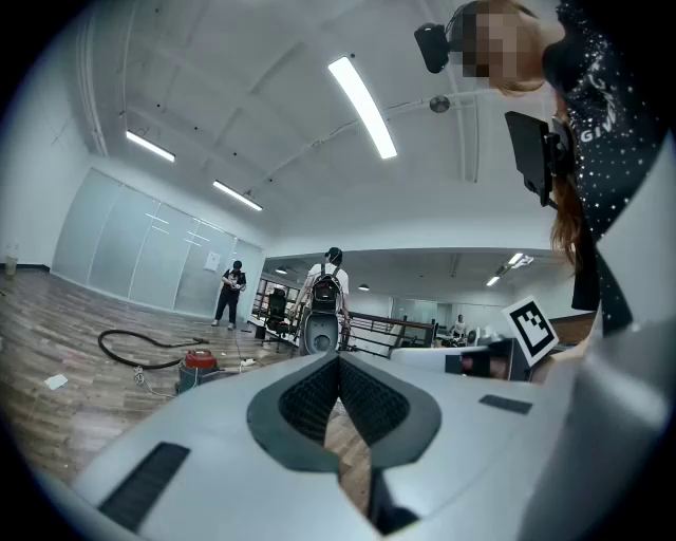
point [214, 325] camera range	10.1 ft
measured depth of point [450, 306]	19.4 ft
point [212, 206] distance from viewpoint	11.6 ft
